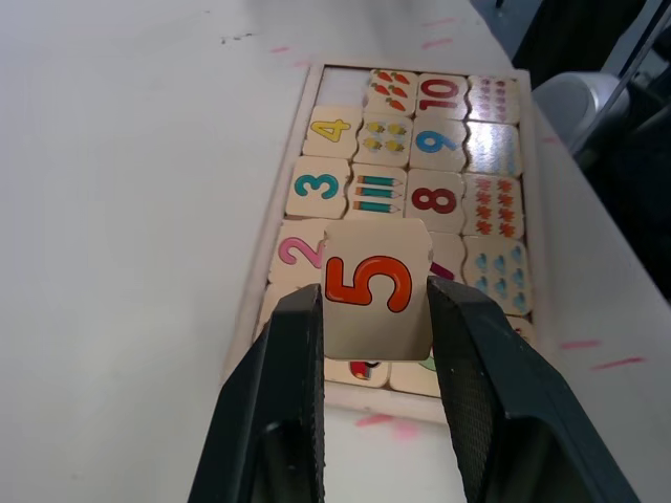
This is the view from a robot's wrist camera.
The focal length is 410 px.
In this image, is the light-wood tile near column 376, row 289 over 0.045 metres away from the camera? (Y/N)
Y

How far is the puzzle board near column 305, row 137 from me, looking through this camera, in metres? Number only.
0.237

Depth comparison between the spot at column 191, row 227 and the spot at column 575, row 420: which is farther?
spot at column 191, row 227

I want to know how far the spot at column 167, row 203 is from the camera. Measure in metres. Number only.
0.219

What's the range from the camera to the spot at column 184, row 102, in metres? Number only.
0.256

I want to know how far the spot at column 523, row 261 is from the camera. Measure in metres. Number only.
0.193

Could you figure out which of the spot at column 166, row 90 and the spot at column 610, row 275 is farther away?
spot at column 166, row 90

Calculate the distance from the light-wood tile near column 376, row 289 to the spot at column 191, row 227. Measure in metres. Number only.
0.140

